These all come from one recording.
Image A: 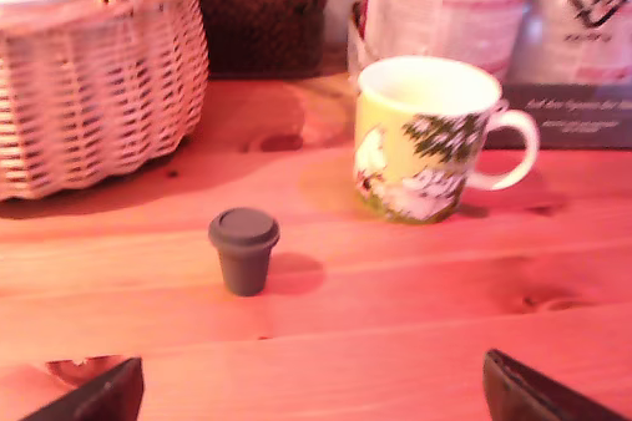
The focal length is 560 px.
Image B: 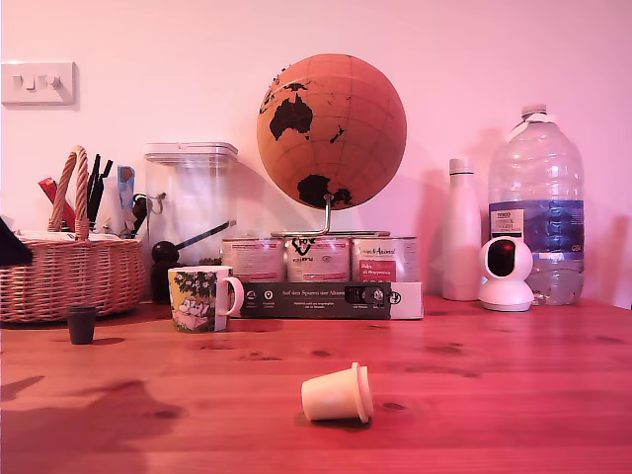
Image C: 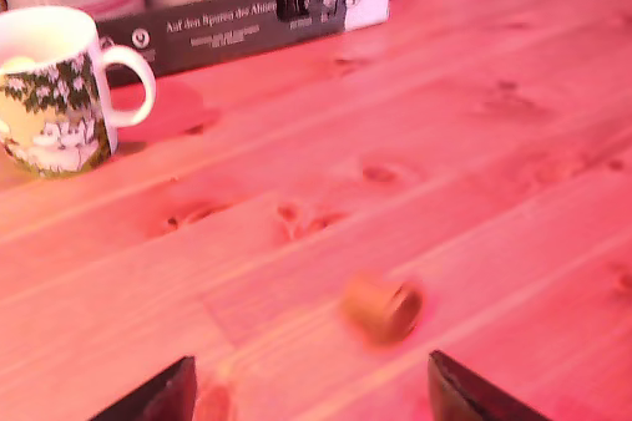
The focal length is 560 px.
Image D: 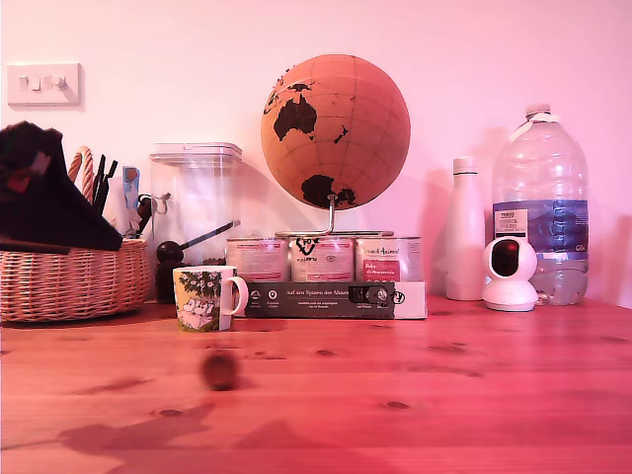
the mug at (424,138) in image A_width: 4.2 inches
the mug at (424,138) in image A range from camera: 12.3 inches
